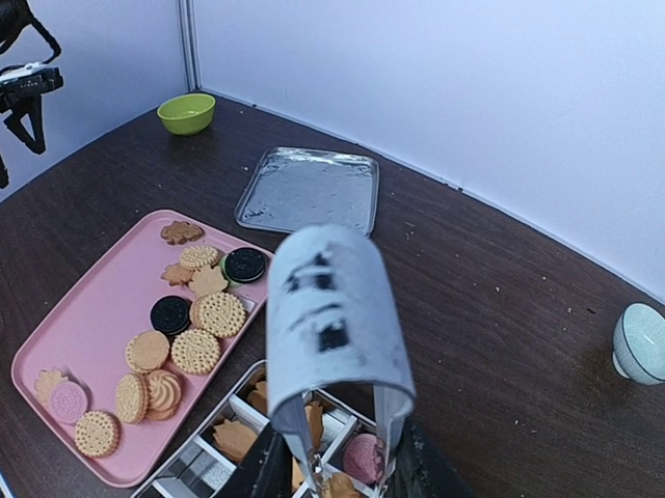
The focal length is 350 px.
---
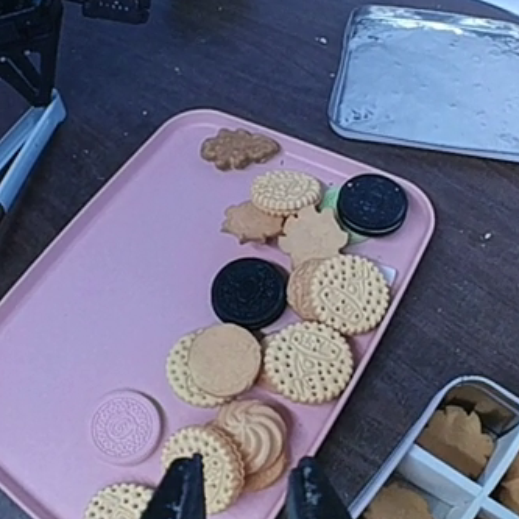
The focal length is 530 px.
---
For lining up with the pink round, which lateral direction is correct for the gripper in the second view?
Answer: left
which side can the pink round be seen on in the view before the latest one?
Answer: left
